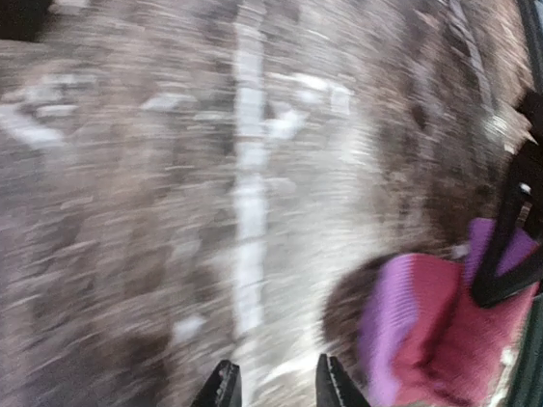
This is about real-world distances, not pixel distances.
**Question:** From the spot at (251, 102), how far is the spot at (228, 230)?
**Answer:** I get 2.3 inches.

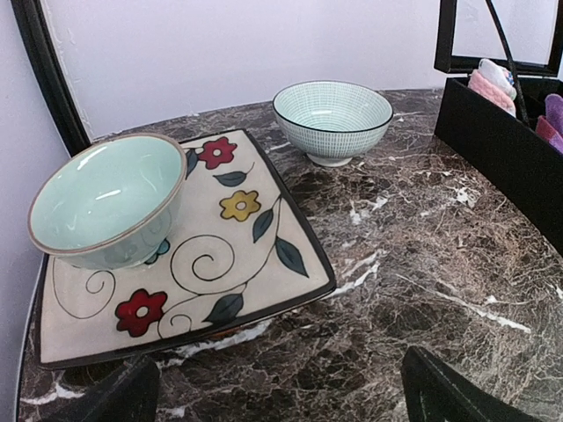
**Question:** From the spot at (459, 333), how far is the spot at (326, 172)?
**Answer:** I get 7.2 inches.

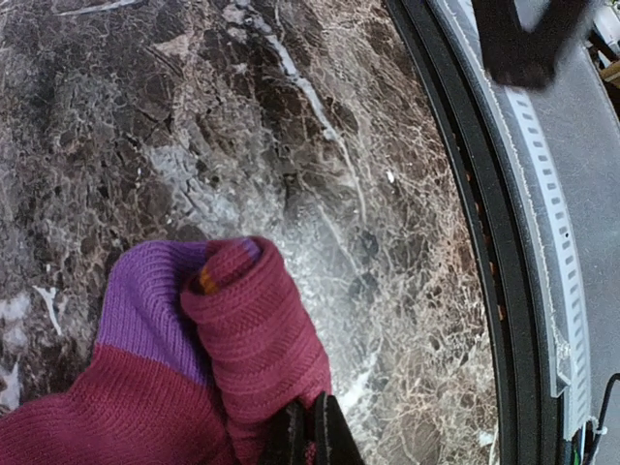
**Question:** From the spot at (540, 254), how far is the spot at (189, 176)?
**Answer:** I get 7.8 inches.

